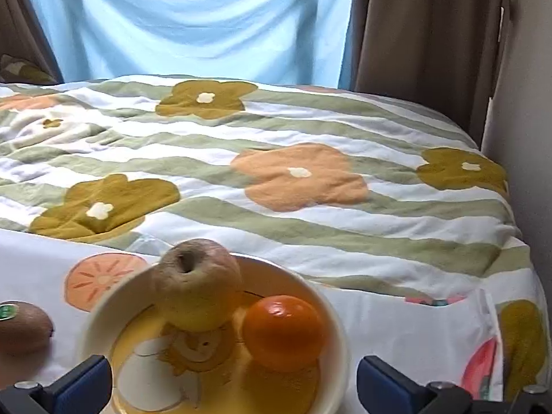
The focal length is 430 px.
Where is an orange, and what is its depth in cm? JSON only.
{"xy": [284, 332], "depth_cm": 29.0}
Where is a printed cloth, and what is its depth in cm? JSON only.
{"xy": [20, 264], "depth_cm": 42.4}
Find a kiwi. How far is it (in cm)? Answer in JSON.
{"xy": [18, 328], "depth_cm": 31.8}
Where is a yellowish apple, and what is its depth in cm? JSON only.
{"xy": [196, 291], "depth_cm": 30.8}
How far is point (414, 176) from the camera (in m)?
0.881
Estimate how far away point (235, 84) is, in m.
1.225
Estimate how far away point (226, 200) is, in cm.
80.9
